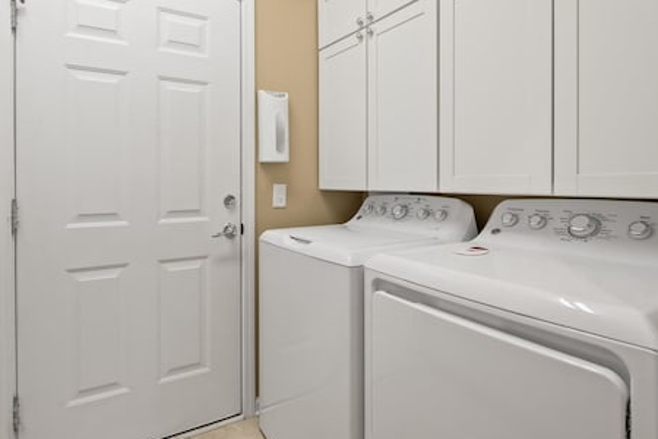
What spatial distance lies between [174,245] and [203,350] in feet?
1.78

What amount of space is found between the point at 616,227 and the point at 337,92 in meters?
1.30

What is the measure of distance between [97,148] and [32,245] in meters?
0.46

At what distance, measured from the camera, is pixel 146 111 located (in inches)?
64.7

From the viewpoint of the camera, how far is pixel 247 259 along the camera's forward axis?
6.55ft

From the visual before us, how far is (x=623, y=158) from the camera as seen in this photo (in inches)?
43.9

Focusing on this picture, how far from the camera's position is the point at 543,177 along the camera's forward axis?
1279 mm

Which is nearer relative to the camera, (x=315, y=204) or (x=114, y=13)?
(x=114, y=13)

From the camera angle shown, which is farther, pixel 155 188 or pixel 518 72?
pixel 155 188

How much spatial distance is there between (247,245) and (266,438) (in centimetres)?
90

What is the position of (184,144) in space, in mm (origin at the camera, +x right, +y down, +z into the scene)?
(-683, -356, 1766)

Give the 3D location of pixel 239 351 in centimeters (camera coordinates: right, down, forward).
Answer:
(-47, 67, 201)

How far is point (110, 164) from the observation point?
5.17 ft

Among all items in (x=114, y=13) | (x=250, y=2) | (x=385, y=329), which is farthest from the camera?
(x=250, y=2)

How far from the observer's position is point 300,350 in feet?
5.19

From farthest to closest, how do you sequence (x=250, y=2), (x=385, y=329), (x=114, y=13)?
(x=250, y=2)
(x=114, y=13)
(x=385, y=329)

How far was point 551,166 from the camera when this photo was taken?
1.26m

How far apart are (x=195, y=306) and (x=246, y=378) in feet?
1.56

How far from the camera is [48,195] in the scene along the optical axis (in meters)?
1.45

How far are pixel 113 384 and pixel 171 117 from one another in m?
1.20

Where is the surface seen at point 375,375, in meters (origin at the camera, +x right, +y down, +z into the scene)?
(0.13, 0.47, 1.28)

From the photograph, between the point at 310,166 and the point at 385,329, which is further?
the point at 310,166

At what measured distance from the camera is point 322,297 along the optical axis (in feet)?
4.73
